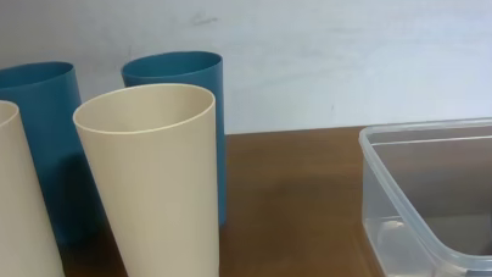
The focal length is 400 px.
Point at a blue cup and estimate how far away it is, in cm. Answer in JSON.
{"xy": [38, 84], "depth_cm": 32.4}
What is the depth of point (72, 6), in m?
0.54
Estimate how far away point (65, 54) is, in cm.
57.1
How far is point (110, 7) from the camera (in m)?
0.54
